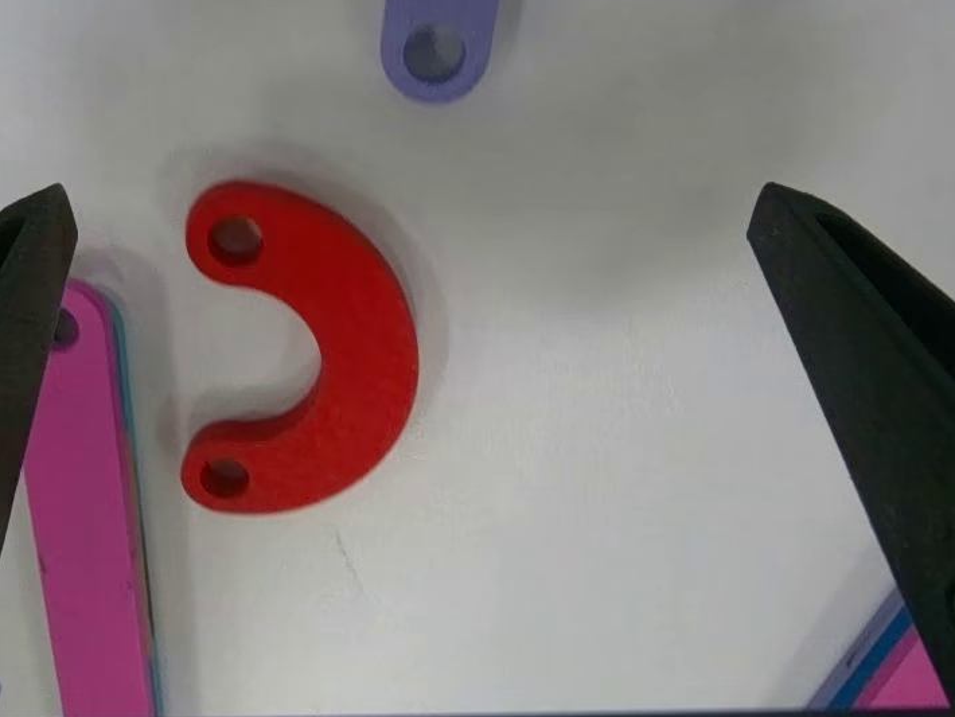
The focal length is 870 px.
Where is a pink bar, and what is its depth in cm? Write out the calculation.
Location: (78, 467)
Edge pixels: (30, 509), (134, 498)
Size in the image = sqrt((134 - 30)^2 + (509 - 498)^2) = 105 px
Real size: about 2.1 cm
Distance = focal length * real size / size in the image = 870 * 2.1 / 105 = 17.4 cm
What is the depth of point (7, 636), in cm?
19.9
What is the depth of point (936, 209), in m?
0.154
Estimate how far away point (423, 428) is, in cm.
17.4
